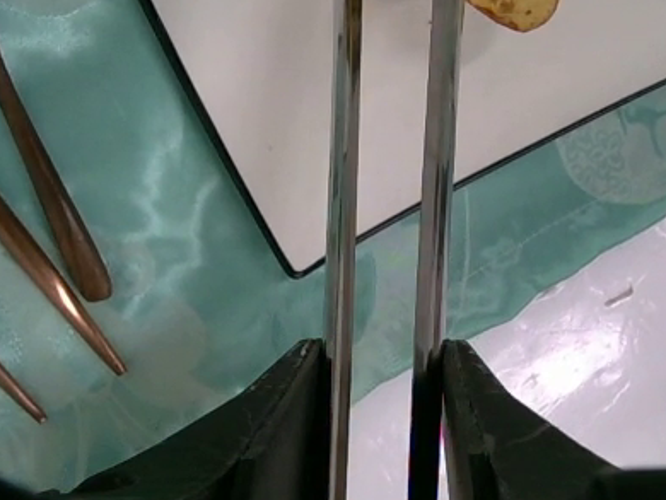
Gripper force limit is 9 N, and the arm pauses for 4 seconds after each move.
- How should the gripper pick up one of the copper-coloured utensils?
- Close the jaws gently across the narrow handle and lift it slowly so it doesn't slip.
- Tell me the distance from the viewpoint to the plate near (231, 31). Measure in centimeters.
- 23.2 centimeters
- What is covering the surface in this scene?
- A shiny teal, patterned covering lies over part of it, with a glossy pale surface showing at the lower right.
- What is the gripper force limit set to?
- 9 N
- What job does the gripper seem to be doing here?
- It seems to be handling food at a laid table, though the exact step isn't clear.
